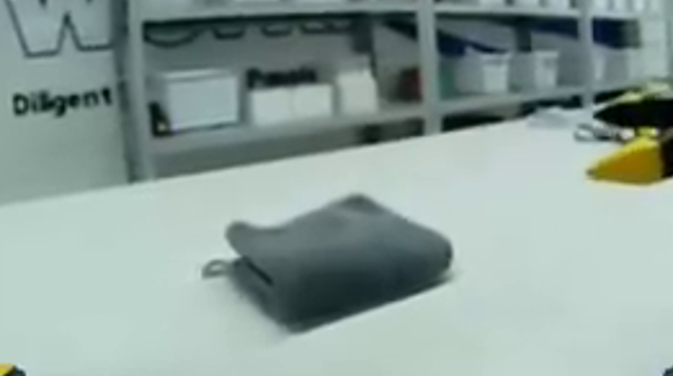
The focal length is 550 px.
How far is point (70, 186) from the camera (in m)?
2.53
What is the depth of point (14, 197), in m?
2.37
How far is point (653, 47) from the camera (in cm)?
448.6
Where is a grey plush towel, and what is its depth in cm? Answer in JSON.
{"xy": [344, 258], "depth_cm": 47.8}
